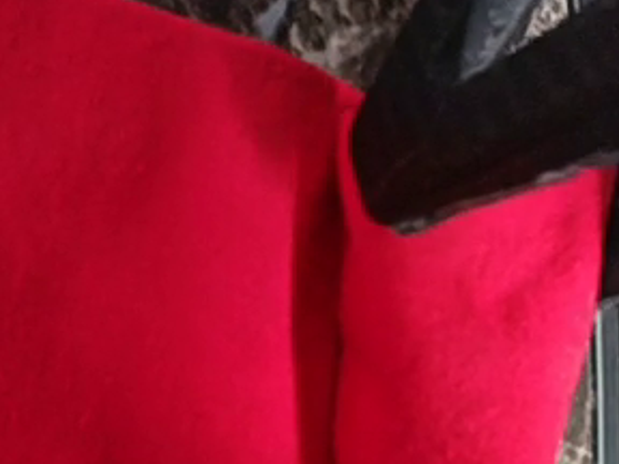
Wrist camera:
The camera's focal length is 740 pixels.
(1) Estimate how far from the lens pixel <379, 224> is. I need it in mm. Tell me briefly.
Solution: Approximately 81 mm.
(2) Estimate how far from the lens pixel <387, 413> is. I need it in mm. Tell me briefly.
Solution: Approximately 81 mm.
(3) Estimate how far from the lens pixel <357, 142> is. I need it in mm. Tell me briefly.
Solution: Approximately 81 mm.
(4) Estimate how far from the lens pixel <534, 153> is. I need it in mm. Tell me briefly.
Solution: Approximately 62 mm.
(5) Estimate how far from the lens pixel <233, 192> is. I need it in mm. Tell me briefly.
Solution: Approximately 84 mm.
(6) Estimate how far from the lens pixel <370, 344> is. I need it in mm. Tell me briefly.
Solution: Approximately 83 mm.
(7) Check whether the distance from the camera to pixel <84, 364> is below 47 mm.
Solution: No
